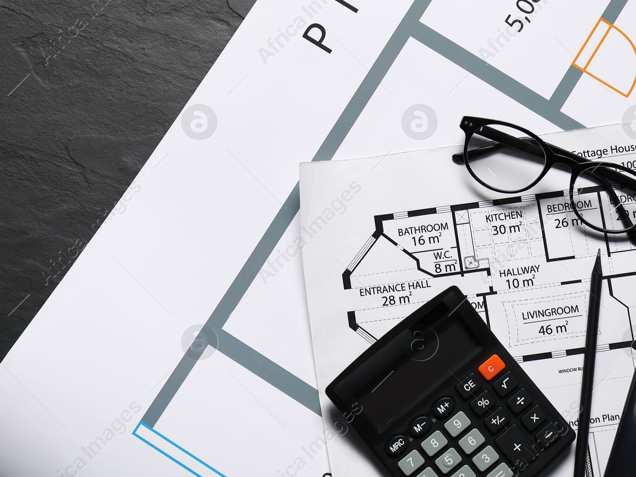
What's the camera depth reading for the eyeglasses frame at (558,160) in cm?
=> 38.9
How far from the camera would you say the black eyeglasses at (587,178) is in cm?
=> 39.5
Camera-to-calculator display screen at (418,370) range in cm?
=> 37.7
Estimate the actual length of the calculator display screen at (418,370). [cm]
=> 8.3
